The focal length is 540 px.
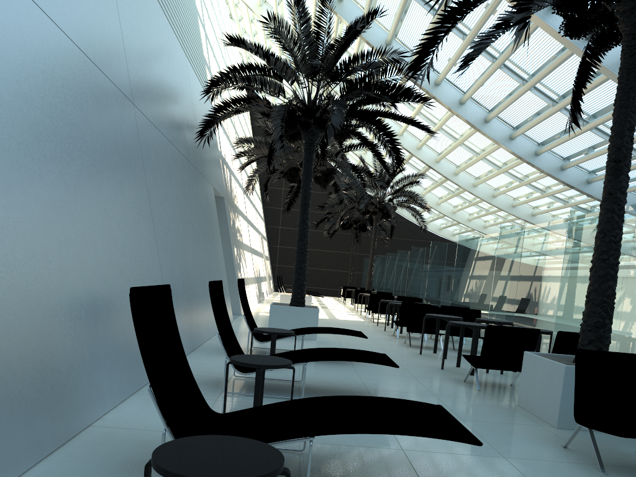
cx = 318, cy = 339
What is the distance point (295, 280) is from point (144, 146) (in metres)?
4.91

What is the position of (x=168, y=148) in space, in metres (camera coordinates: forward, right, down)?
(8.44, -2.33, -2.97)

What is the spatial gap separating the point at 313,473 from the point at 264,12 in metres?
23.3

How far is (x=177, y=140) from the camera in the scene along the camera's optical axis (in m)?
9.25

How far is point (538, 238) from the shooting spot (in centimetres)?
1017

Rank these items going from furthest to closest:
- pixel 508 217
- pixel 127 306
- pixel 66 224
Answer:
1. pixel 508 217
2. pixel 127 306
3. pixel 66 224

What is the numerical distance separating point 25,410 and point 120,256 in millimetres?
2523

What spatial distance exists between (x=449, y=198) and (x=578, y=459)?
24.2m

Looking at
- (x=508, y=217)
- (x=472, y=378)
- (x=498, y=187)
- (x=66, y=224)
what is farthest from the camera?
(x=508, y=217)

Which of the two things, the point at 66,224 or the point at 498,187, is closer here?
the point at 66,224

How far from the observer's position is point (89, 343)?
437 cm

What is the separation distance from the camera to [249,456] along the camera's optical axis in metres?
2.32

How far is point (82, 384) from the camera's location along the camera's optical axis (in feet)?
13.6

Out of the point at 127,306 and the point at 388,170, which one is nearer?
the point at 127,306

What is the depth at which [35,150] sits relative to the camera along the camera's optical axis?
12.7 ft

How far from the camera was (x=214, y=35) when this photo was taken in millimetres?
18316

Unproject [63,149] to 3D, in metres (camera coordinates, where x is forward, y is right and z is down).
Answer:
(4.38, -2.06, -1.54)

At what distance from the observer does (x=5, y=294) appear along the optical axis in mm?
3239

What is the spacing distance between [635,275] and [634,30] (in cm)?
299

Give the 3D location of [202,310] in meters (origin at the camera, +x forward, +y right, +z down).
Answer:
(9.49, -2.02, -0.51)

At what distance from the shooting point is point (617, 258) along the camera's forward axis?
573 centimetres

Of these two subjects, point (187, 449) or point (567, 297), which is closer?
point (187, 449)

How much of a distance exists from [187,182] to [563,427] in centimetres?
739
